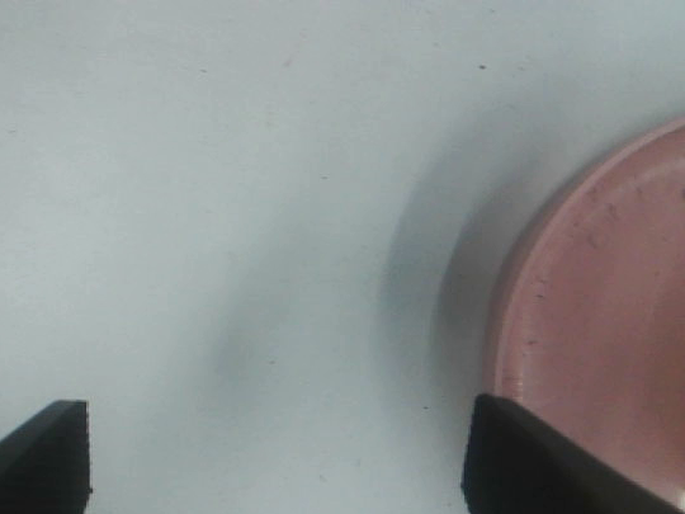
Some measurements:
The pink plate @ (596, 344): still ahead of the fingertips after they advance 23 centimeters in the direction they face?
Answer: Nope
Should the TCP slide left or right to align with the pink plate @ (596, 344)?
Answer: right
